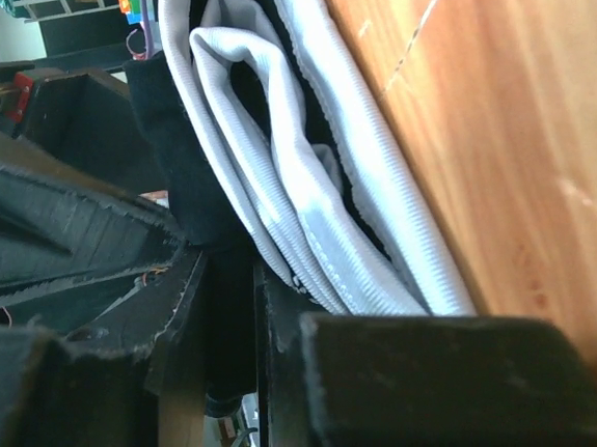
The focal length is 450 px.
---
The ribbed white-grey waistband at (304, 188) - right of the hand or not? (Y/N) Y
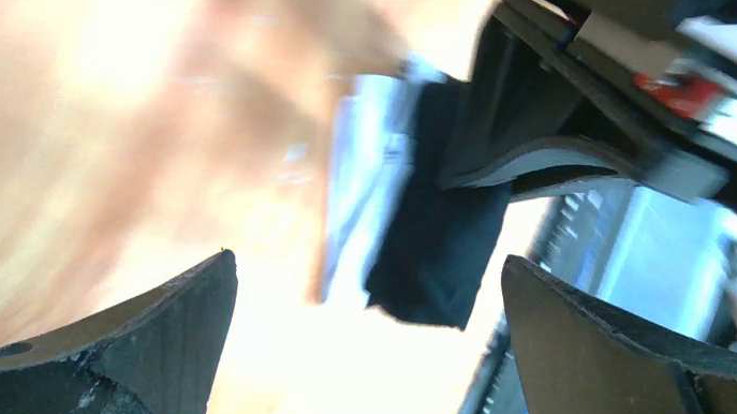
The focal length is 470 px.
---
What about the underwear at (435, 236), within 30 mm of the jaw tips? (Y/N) N
